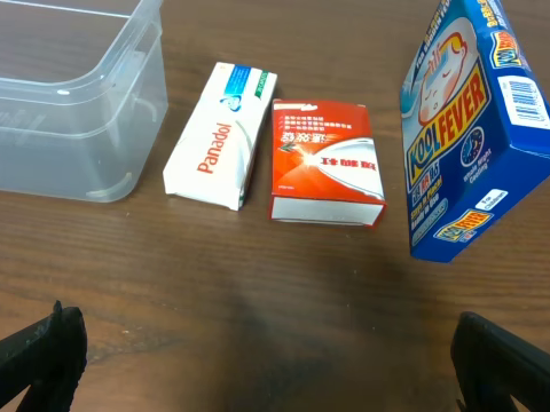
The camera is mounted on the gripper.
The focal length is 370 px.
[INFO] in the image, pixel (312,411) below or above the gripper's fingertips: Below.
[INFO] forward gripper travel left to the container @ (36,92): 102 mm.
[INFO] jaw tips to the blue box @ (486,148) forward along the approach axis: 100 mm.
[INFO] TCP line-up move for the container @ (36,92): Left by 107 mm, up by 48 mm.
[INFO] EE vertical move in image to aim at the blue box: Up.
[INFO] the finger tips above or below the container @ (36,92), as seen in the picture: Below.
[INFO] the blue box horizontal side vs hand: Right.
